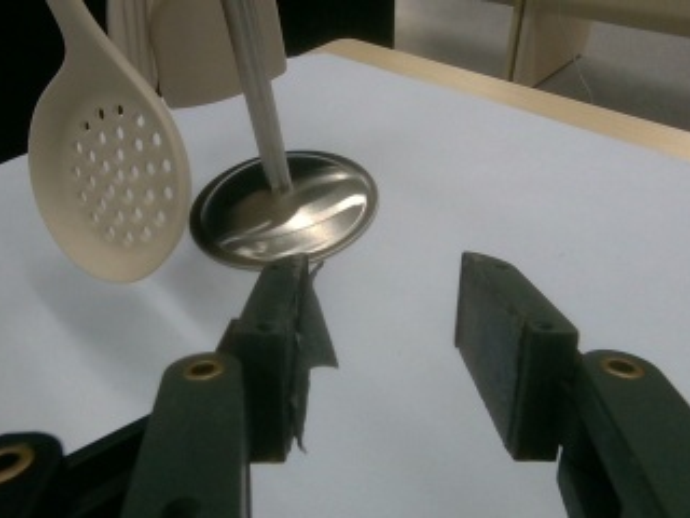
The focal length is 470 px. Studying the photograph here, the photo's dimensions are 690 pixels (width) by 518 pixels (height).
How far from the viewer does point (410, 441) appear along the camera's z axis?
0.228 meters

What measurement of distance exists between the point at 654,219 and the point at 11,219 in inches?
19.32

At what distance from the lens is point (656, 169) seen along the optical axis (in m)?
0.365

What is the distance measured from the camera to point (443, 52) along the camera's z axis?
6.647ft

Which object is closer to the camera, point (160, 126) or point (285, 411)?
point (285, 411)

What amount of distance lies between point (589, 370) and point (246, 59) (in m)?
0.273

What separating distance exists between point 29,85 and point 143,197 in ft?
2.551

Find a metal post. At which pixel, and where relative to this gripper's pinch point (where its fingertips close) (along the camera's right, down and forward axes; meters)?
(257, 98), offset (-0.064, -0.109, 0.187)

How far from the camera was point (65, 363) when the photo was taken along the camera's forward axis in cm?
27.5

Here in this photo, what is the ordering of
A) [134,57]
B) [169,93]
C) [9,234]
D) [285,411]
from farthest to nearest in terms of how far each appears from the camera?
1. [9,234]
2. [169,93]
3. [134,57]
4. [285,411]

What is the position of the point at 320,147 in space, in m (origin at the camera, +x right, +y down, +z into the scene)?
(-0.022, -0.100, 0.423)

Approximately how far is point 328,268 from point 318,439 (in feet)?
0.386

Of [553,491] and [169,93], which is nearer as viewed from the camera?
[553,491]

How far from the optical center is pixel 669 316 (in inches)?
10.54

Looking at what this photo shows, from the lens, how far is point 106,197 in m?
0.241

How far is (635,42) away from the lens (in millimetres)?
2041

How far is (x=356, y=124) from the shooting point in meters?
0.450

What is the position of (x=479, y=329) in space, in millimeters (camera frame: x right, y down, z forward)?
(27, 14, 93)
